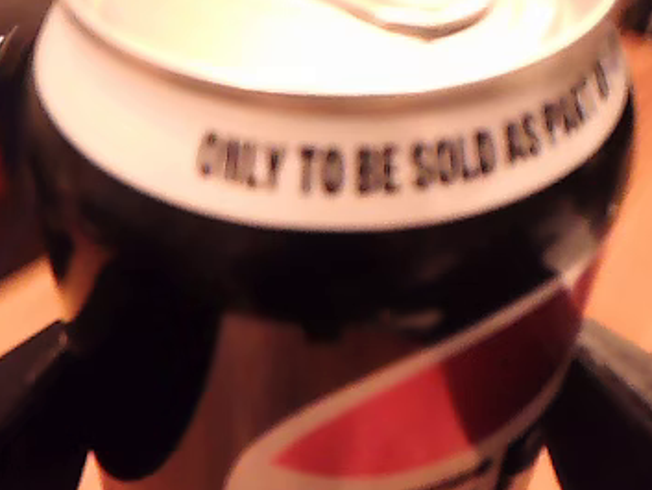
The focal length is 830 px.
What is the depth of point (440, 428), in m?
0.077
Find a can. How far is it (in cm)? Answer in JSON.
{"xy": [331, 115], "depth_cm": 6.0}
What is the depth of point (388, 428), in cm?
7.5
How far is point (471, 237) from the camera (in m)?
0.064
